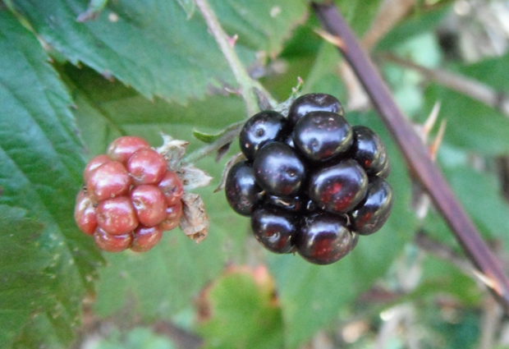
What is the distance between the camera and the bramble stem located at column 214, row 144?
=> 8.3 centimetres.
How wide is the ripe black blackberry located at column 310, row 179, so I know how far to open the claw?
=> 1.7 centimetres.
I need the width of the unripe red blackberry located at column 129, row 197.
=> 1.3 centimetres.
